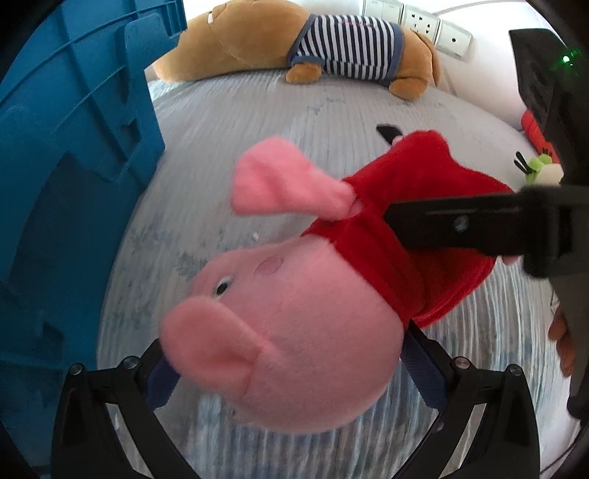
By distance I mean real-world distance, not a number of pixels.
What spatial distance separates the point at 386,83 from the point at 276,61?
178mm

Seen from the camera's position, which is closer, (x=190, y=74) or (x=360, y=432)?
(x=360, y=432)

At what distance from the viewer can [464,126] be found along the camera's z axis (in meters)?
0.256

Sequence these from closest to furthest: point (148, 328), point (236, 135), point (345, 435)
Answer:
point (345, 435)
point (148, 328)
point (236, 135)

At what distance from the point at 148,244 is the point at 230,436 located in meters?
0.157

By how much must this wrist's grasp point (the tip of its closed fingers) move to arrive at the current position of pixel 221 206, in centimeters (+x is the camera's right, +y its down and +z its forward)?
(-5.9, -7.0, 4.4)

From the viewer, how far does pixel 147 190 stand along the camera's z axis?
0.185 meters

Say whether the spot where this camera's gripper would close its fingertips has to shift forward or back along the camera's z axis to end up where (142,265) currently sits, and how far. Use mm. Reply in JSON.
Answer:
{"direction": "forward", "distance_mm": 22}

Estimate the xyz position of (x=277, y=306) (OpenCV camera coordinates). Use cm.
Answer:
(-0.5, 1.7, 6.8)

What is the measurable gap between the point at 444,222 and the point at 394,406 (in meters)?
0.123

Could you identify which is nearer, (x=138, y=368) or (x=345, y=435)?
(x=138, y=368)

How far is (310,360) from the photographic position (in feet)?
0.205

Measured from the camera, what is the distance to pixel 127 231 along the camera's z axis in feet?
0.543

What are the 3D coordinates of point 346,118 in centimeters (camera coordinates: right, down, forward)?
(6.3, -15.7, 23.2)

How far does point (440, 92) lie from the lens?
31.5cm

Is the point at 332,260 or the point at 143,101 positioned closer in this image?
the point at 332,260

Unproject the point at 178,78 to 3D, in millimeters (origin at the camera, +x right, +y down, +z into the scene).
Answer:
(-201, -299, 272)

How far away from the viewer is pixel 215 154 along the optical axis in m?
0.203

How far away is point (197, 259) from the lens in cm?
15.6

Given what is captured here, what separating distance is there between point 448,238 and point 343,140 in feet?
0.600

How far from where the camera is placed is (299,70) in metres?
0.258

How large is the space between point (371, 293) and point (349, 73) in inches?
13.99

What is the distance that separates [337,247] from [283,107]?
23.9cm

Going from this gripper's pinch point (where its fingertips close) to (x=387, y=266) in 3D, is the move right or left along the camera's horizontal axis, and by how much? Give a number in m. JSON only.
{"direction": "right", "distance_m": 0.035}

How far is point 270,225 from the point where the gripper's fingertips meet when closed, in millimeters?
67

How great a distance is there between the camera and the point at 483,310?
0.136 metres

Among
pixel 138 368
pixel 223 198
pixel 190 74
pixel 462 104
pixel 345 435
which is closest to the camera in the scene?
pixel 138 368
